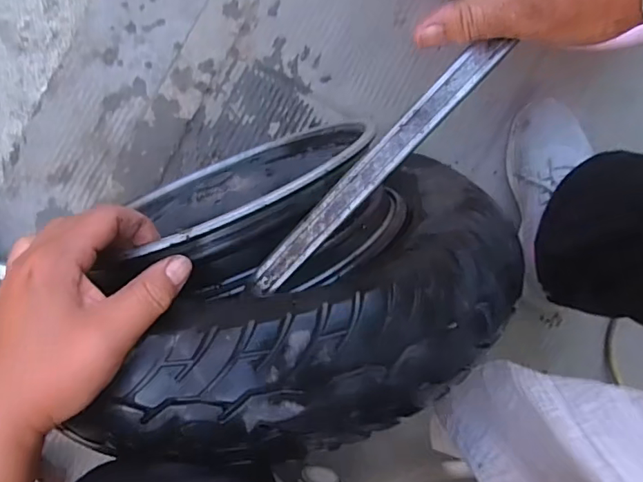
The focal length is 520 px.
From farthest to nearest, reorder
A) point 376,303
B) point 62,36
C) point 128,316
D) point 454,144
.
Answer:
point 454,144, point 62,36, point 376,303, point 128,316

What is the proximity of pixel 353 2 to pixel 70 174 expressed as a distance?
0.39 m

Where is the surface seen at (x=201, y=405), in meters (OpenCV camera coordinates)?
(-0.060, 0.081, 0.258)

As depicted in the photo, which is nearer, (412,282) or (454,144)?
(412,282)

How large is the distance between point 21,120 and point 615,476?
0.60 meters

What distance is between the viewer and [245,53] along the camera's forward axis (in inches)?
23.62

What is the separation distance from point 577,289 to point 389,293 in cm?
37.2

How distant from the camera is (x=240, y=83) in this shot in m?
0.60

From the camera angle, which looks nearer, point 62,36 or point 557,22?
point 557,22

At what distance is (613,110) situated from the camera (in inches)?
25.08

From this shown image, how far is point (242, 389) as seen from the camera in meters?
0.26

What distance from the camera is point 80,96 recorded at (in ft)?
1.84

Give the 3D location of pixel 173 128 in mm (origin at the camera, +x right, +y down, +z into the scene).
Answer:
(-176, -133, 591)

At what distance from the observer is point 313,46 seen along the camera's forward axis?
2.014ft

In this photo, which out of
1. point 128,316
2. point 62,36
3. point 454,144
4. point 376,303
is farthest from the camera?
point 454,144

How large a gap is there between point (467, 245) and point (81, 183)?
44.6 cm

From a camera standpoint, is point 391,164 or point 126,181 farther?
point 126,181

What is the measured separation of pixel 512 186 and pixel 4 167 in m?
0.61

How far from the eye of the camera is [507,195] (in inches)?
26.82

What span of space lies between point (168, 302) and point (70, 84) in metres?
0.42

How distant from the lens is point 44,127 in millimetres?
558

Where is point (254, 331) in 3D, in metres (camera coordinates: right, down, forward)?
(-0.034, 0.045, 0.260)

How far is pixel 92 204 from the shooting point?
0.58 m
